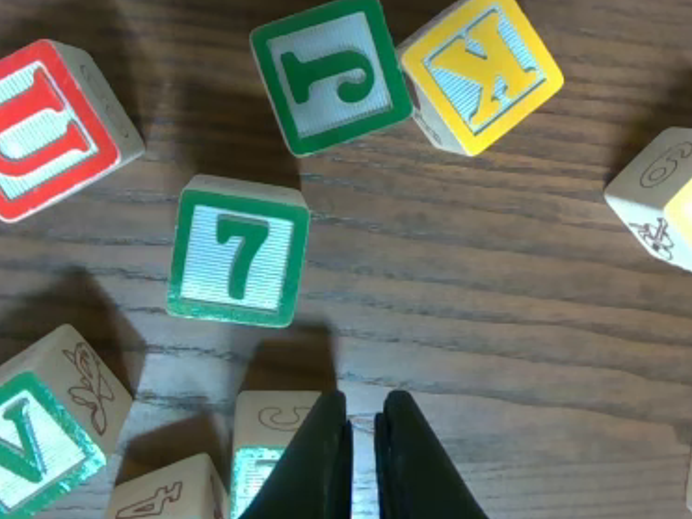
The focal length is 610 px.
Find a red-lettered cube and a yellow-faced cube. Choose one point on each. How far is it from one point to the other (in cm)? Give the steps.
Red-lettered cube: pixel (32, 125), depth ≈ 12.9 cm
Yellow-faced cube: pixel (484, 73), depth ≈ 14.2 cm
Difference in the image plane ≈ 10.1 cm
Depth difference = 14.2 − 12.9 = 1.3 cm
Total distance = √(difference in the image plane² + depth difference²) = √(10.1² + 1.3²) = 10.2 cm
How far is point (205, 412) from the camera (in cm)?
17.7
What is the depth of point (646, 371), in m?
0.198
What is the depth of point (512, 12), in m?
0.140
